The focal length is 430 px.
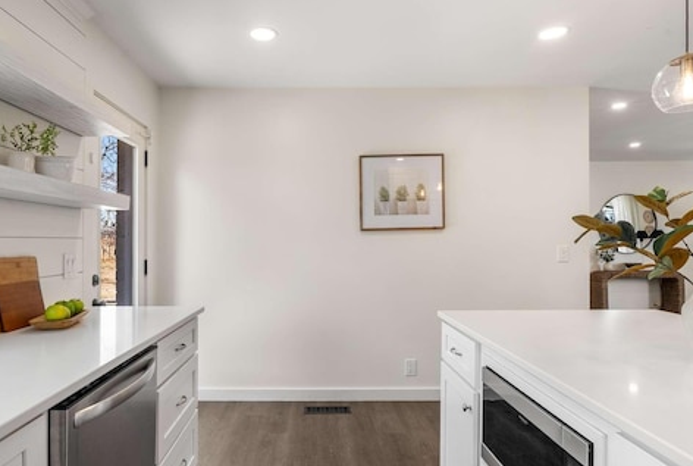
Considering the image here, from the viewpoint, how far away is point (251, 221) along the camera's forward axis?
332cm

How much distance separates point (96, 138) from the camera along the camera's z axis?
2390 mm

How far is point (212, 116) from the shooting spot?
3.34m

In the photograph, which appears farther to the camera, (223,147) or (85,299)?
(223,147)

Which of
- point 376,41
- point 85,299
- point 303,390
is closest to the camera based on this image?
point 85,299

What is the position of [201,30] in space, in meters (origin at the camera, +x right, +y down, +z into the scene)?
(-0.84, -1.16, 2.47)

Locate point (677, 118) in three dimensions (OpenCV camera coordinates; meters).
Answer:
(3.24, -1.12, 4.53)

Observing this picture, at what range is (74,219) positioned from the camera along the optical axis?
2.11 m

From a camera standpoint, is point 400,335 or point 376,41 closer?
point 376,41

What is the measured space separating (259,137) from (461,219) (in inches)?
67.7

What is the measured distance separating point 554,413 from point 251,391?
8.50 feet

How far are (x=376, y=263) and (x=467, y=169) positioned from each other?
103 centimetres

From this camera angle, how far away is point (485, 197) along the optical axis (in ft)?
11.4

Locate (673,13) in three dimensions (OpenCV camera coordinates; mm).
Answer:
(1727, -1157, 2470)

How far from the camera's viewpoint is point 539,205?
3508 mm

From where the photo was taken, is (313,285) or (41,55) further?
(313,285)

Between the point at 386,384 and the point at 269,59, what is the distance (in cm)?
252

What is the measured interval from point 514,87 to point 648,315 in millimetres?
2116

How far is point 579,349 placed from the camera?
137cm

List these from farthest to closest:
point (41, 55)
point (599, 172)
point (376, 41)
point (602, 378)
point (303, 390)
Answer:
point (599, 172) > point (303, 390) > point (376, 41) > point (41, 55) > point (602, 378)

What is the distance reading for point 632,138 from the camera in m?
5.35

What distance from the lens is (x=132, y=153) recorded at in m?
2.99

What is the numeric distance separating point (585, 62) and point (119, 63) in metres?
3.05
